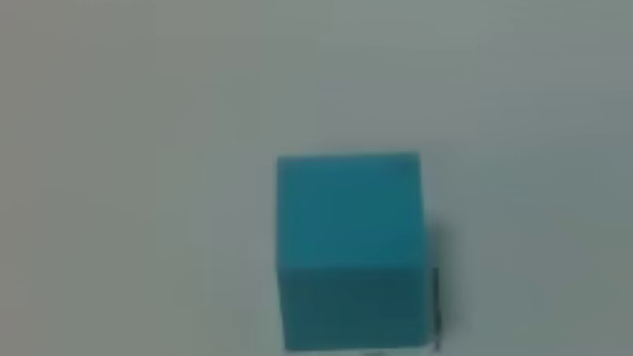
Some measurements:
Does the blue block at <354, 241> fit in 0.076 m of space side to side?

Yes.

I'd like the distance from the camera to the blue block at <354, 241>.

40.4 cm.

